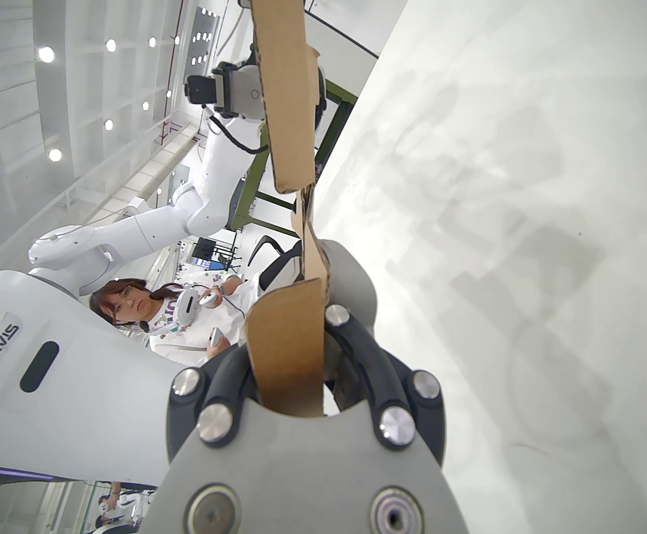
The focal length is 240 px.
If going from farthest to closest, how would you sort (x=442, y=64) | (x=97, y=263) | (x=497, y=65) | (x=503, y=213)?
(x=97, y=263) > (x=442, y=64) > (x=497, y=65) > (x=503, y=213)

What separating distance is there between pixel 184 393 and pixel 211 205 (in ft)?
1.637

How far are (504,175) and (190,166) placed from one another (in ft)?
21.571

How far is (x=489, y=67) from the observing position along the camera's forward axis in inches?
9.43

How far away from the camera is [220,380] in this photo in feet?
0.225

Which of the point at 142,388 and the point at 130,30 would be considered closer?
the point at 142,388

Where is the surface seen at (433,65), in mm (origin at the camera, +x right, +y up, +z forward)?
(156, 257, 325)

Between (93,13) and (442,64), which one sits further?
(93,13)

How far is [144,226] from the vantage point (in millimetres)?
502

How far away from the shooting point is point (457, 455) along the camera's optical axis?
0.575 ft

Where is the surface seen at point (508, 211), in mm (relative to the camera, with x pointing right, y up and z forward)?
(153, 32, 192)

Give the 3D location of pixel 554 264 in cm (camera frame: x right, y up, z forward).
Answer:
(15.7, -1.0, 15.4)

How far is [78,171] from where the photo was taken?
12.725 feet

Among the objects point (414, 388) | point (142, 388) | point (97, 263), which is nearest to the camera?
point (414, 388)

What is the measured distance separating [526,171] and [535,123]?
42mm

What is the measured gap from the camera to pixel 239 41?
13.495ft

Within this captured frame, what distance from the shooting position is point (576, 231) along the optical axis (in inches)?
5.74

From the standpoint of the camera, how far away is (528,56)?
200 mm

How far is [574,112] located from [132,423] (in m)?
0.640

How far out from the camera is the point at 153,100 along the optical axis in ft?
16.304

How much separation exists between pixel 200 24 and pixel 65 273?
6.271m

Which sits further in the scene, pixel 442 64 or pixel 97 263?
pixel 97 263

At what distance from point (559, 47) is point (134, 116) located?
21.465ft
